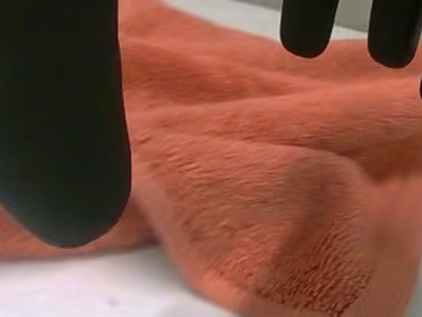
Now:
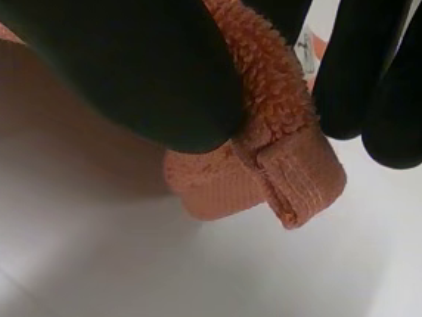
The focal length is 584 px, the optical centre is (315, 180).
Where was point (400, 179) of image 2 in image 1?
out of view
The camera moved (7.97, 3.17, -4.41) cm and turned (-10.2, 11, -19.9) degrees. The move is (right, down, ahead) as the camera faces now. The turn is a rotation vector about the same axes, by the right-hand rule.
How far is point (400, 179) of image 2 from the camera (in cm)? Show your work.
Match in image 1: out of view, so can't triangulate
Estimated depth ≈ 36.6 cm
